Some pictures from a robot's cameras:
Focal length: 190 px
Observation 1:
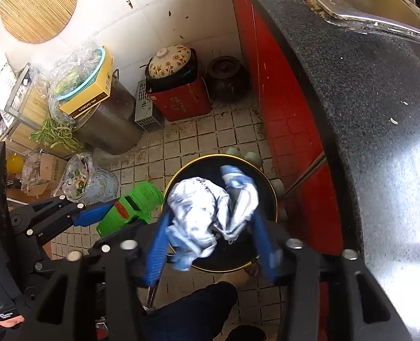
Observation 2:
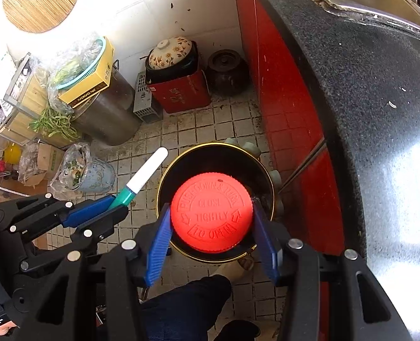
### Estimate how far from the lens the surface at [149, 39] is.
about 781 mm

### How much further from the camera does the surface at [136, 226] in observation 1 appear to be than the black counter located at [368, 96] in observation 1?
about 57 mm

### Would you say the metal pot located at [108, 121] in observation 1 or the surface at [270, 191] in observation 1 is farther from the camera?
the metal pot located at [108, 121] in observation 1

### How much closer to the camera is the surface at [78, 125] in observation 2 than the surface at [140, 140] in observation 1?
308 mm

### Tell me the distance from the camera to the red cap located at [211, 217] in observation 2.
about 105 mm

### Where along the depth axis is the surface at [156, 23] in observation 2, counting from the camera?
about 694 mm

